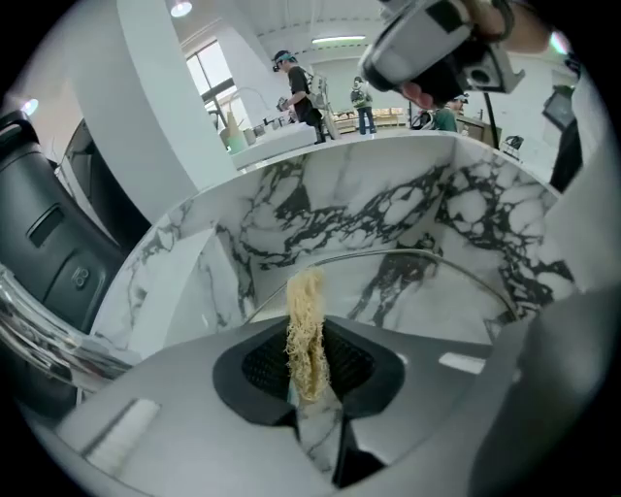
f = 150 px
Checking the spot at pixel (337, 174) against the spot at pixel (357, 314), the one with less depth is the spot at pixel (337, 174).
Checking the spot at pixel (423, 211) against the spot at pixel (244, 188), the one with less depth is the spot at pixel (244, 188).
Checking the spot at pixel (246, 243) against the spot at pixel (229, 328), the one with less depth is the spot at pixel (229, 328).
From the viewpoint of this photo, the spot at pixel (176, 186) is twenty-five centimetres away.
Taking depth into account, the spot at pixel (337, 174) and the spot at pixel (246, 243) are sixteen centimetres apart.
